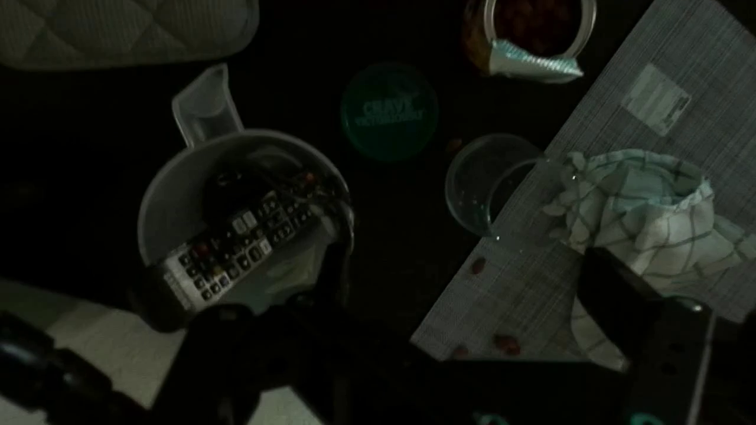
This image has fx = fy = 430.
required jaw opening for the green lid (millimeters) = 86
deeper of the green lid and the cup = green lid
the cup at [168, 201] ↔ the green lid at [389, 113] distance (millimeters) = 190
